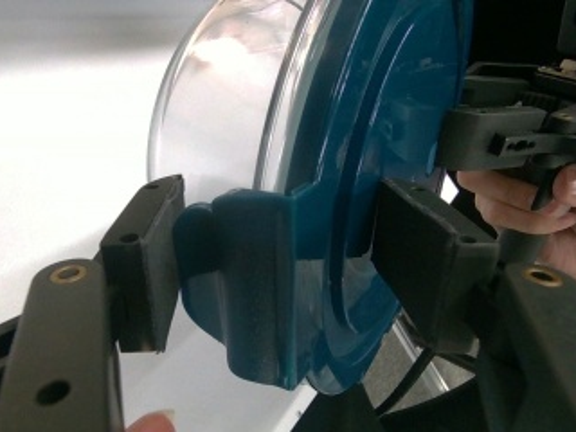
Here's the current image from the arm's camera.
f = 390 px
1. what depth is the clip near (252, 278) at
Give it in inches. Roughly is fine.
3 in.
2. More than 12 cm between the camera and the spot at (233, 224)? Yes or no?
No.
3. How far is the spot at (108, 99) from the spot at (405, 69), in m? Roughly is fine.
0.18 m.
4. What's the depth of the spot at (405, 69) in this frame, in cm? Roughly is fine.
11 cm.
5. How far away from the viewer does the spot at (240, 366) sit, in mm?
95 mm.
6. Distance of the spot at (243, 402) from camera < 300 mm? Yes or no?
Yes.
